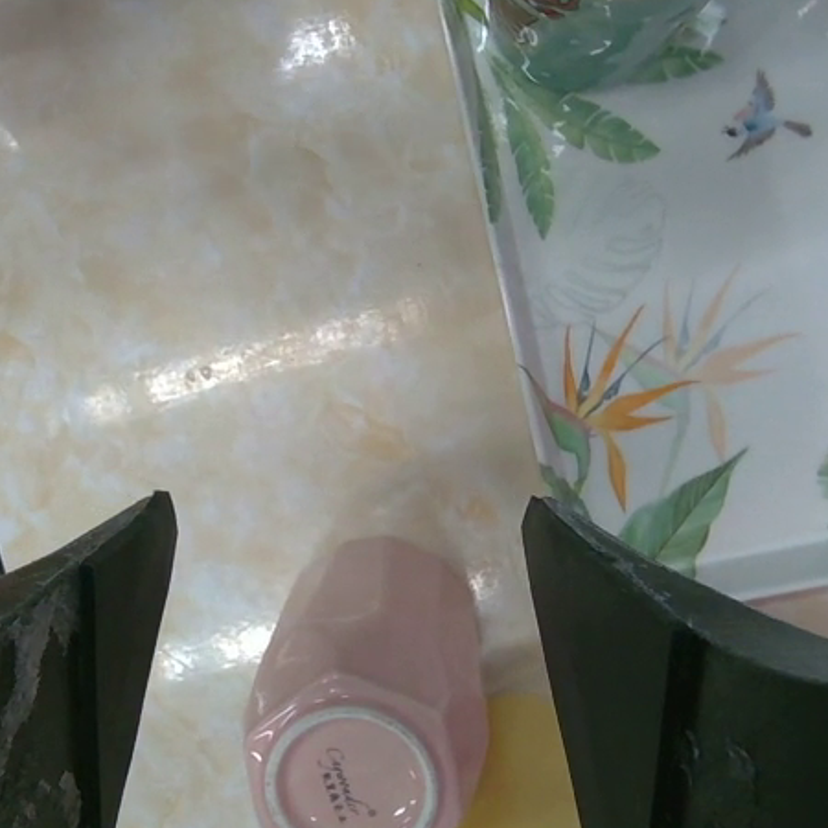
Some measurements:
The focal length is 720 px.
The sideways direction that takes the gripper away from the mug at pixel (x=578, y=28) is left.
For the leaf-patterned tray at pixel (x=725, y=227) to get to the mug at pixel (x=578, y=28), it must be dragged across the image to the left.
In image terms, the vertical direction the leaf-patterned tray at pixel (x=725, y=227) must move to reach the mug at pixel (x=578, y=28) is up.
